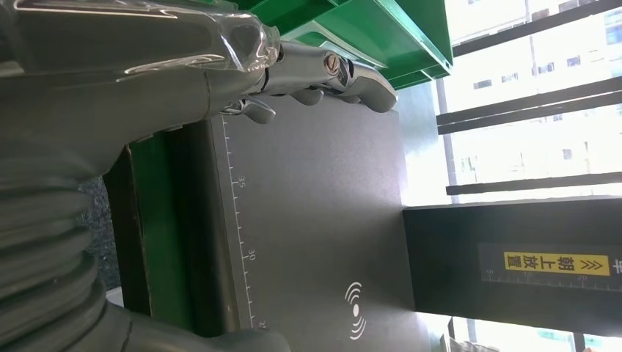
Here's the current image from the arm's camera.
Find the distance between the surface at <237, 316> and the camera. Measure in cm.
19.8
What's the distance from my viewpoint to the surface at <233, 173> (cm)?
20.7
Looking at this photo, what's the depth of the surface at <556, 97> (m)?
2.333
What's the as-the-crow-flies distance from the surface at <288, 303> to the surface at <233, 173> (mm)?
106
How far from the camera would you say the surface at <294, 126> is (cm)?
26.9
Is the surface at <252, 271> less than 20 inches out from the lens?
Yes.
